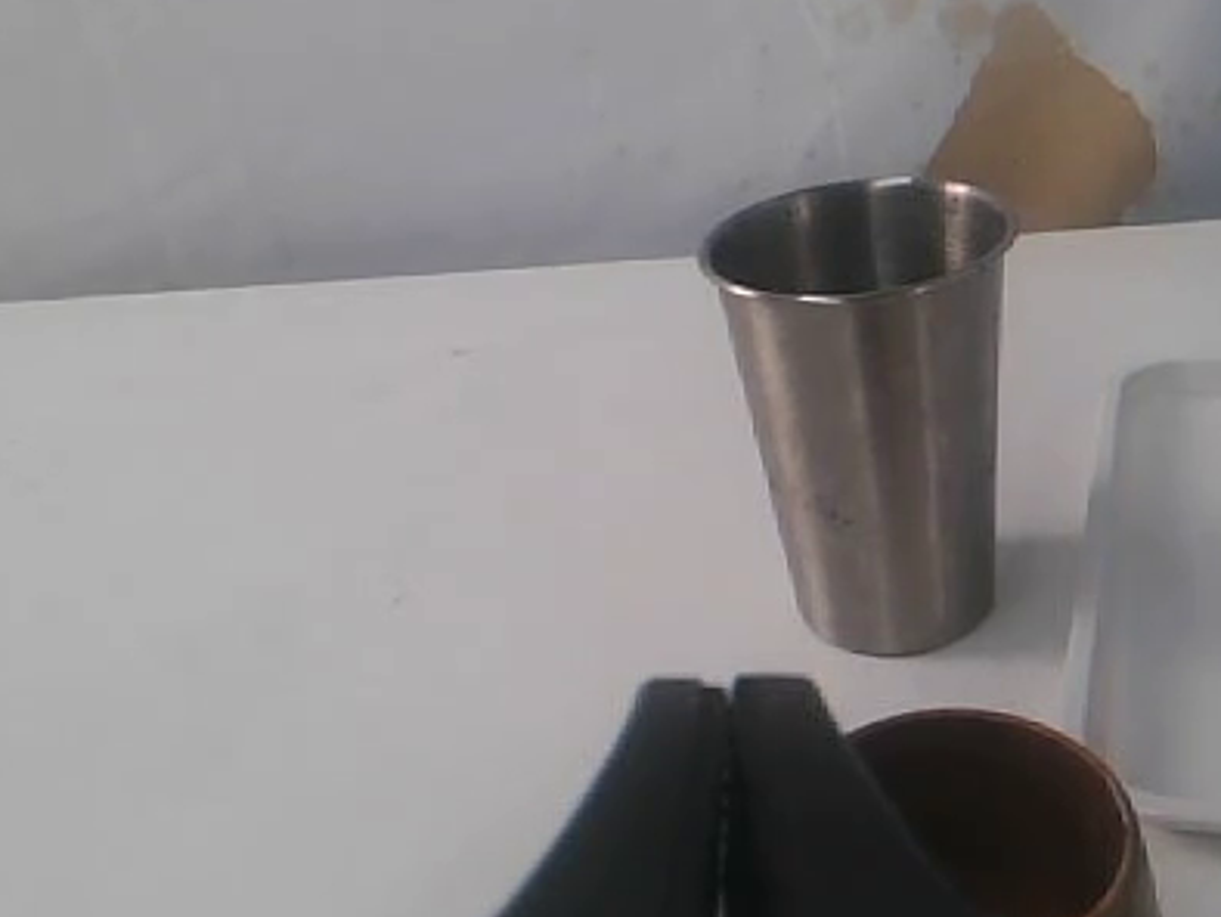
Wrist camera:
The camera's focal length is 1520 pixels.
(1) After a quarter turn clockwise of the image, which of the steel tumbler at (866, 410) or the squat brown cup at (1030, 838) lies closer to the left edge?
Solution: the squat brown cup
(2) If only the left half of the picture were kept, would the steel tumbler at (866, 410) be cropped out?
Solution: yes
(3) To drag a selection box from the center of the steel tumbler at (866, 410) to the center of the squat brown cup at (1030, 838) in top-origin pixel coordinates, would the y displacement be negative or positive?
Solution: positive
